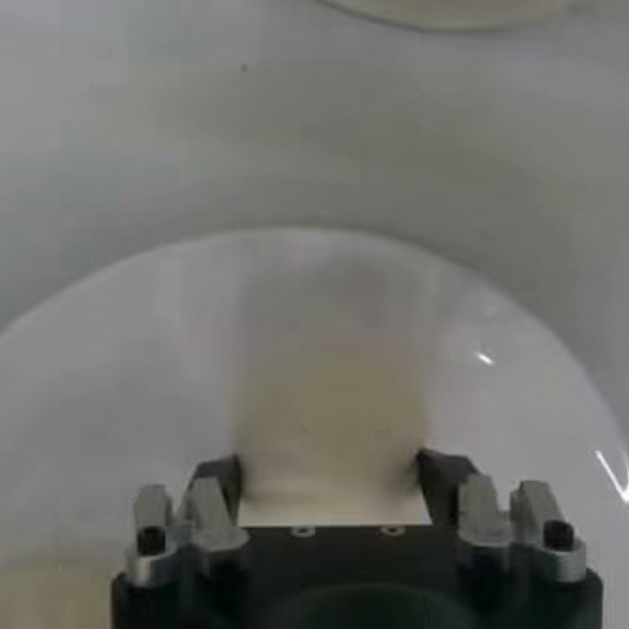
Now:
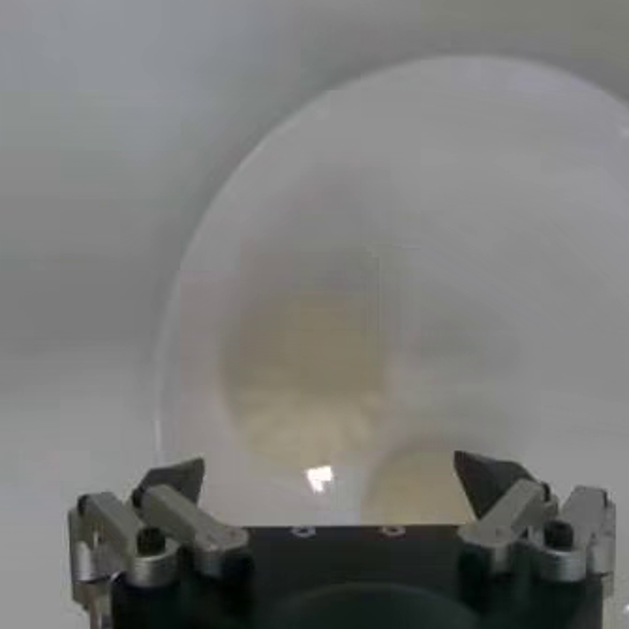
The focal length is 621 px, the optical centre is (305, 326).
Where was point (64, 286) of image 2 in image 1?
out of view
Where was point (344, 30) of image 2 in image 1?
[111, 185]
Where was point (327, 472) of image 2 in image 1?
out of view
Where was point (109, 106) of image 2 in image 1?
out of view
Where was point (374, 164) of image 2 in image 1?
[142, 368]
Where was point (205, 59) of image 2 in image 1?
out of view
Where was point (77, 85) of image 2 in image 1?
out of view
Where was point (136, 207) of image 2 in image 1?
out of view
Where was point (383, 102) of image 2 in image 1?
[143, 293]
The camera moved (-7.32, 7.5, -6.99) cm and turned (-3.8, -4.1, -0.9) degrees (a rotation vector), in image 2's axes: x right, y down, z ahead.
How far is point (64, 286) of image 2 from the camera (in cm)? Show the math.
Same point in image 1: out of view, so can't triangulate
Depth: about 28.5 cm
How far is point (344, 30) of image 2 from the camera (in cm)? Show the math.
Same point in image 1: (111, 185)
Lens distortion: small
Corrected for the turn = (111, 185) rotated by (3.8, 4.1, 0.9) degrees = (158, 141)
Disparity in x = 158 - 344 = -186 px
Pixels from centre = 158 - 305 = -147 px
Depth = (focal length * move right - pixels from centre * move ahead) / disparity = (621 * (-7.32) - (-147) * (-6.99)) / (-186) = (-4545.72 - 1027.53) / (-186) = -5573.25 / (-186) = 30.0 cm
